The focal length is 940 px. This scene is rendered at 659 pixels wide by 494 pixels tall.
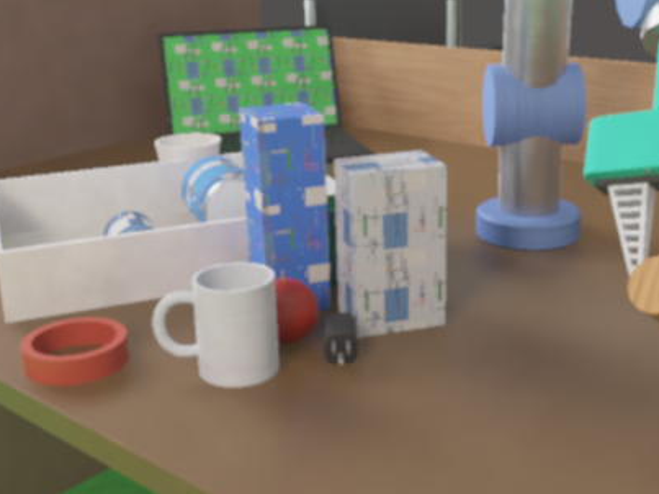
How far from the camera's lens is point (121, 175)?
1265 mm

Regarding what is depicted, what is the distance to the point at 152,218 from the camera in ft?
4.217

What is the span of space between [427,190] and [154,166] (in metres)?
0.519

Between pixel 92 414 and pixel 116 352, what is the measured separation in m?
0.083

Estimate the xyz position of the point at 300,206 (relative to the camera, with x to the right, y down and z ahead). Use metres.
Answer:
(-0.029, -0.040, 0.931)

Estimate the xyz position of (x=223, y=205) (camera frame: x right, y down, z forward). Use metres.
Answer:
(-0.129, -0.051, 1.146)

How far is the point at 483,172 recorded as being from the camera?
1.471 metres

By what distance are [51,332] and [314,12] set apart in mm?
1757

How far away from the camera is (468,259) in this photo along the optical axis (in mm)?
1104

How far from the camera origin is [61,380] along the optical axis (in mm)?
834

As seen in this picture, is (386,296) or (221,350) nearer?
(221,350)

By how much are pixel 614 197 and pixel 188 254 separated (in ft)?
1.595

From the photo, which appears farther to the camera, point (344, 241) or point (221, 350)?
point (344, 241)

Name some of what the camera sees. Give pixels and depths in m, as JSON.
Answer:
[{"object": "box", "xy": [391, 241], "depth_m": 0.885}]

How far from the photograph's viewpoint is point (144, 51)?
68.62 inches

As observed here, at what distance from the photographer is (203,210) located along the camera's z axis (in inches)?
45.21

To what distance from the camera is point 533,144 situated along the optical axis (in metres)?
1.103

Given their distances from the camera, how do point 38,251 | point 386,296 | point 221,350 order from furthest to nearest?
1. point 38,251
2. point 386,296
3. point 221,350
